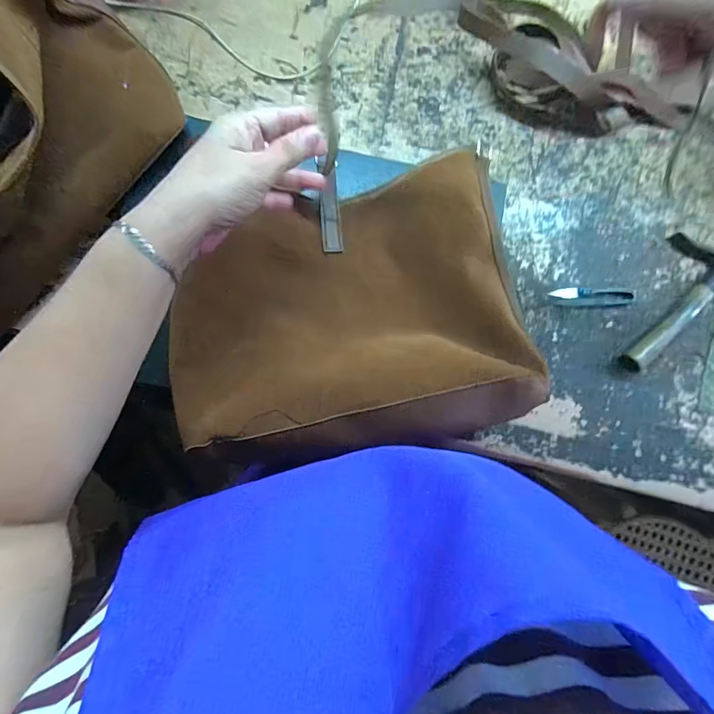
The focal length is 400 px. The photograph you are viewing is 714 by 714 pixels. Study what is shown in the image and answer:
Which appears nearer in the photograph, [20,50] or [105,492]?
[20,50]

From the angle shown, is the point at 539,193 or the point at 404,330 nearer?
the point at 404,330

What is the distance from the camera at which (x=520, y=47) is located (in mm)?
478

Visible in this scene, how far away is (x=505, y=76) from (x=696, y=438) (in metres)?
0.497

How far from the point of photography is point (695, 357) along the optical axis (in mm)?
490

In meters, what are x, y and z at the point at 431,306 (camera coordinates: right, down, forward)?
(0.072, -0.049, 0.388)

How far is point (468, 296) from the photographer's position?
388mm

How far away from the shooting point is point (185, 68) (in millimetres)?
482

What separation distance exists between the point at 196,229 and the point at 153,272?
37 mm

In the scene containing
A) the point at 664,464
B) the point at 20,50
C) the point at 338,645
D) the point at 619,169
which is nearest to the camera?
the point at 338,645

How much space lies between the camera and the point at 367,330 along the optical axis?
0.377 meters

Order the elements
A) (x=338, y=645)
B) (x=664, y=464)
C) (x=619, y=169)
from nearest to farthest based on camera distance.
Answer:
(x=338, y=645) → (x=664, y=464) → (x=619, y=169)

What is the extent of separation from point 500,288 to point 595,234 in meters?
0.205

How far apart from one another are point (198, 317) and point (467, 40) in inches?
19.77

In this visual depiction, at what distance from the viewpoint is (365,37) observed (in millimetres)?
509

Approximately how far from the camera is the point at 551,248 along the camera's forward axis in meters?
0.490

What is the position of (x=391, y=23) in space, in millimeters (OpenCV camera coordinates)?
(44, -429, 514)

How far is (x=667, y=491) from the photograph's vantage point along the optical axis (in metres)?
0.461

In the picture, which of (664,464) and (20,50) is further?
(664,464)

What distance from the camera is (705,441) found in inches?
18.76

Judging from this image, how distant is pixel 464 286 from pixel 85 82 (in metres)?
0.394

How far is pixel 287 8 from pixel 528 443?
614mm

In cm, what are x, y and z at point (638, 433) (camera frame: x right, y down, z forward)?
(32.9, 8.9, 46.7)
